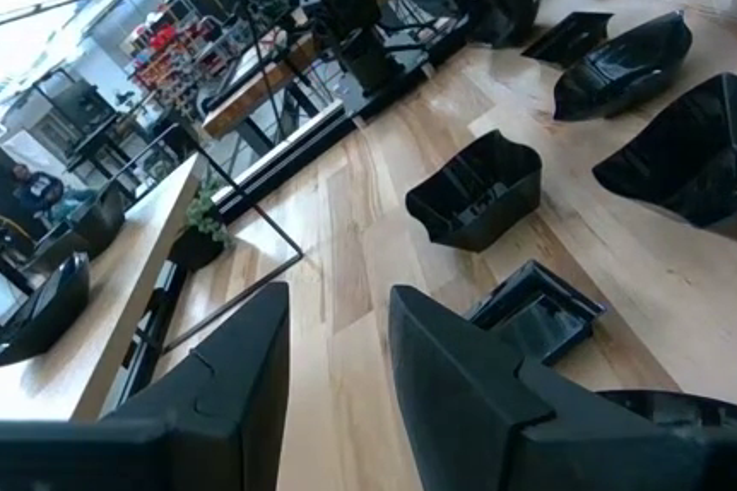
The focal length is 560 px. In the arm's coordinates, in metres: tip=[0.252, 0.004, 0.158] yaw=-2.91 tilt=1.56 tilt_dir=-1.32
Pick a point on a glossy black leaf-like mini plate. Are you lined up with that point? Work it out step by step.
Glossy black leaf-like mini plate: at (623, 74)
Spot straight below the gripper: below the picture
Error right in the picture ~ 0.185 m
Error up in the picture ~ 0.331 m
Picture right, in the arm's axes = (cos(yaw), sin(yaw)) = (cos(-2.91), sin(-2.91)) = (-0.973, -0.230)
Picture up, in the arm's axes = (-sin(yaw), cos(yaw)) = (0.230, -0.973)
Move = error right * picture right + error up * picture up = 0.185 * (-0.973, -0.230) + 0.331 * (0.230, -0.973) = (-0.104, -0.365) m
New position = tip + move = (0.252, 0.004) + (-0.104, -0.365) = (0.148, -0.361) m
Distance to move = sqrt((-0.104)**2 + (-0.365)**2) = 0.380 m
Lined up (within 0.02 m)? 0.380 >= 0.02, so no
